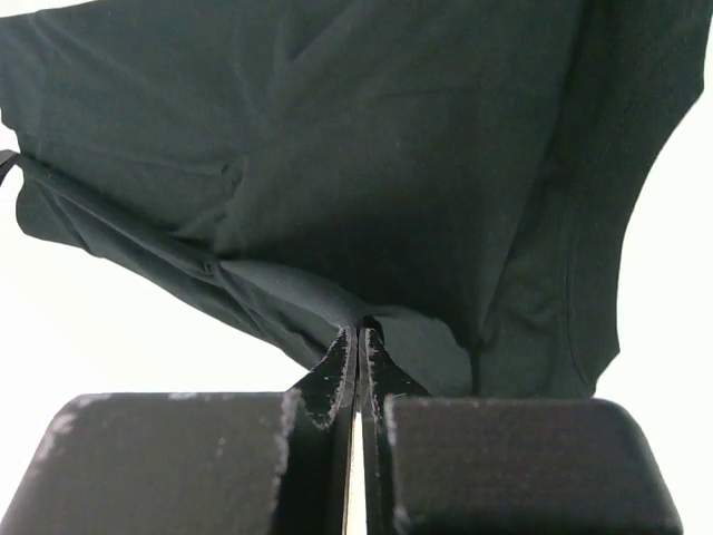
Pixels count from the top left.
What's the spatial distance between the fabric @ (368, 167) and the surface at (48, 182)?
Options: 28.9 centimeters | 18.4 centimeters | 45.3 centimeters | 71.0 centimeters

45.3 centimeters

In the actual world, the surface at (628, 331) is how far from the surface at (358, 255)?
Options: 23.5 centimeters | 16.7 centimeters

16.7 centimeters

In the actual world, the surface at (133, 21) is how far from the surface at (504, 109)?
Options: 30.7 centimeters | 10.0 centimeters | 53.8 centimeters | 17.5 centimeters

30.7 centimeters

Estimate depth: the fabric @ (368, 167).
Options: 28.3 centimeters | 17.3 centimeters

28.3 centimeters

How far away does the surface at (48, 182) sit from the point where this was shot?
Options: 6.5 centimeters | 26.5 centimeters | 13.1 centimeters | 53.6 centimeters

53.6 centimeters

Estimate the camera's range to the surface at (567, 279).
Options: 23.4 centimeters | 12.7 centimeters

23.4 centimeters

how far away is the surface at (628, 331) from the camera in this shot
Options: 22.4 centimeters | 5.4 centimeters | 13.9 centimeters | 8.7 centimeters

22.4 centimeters

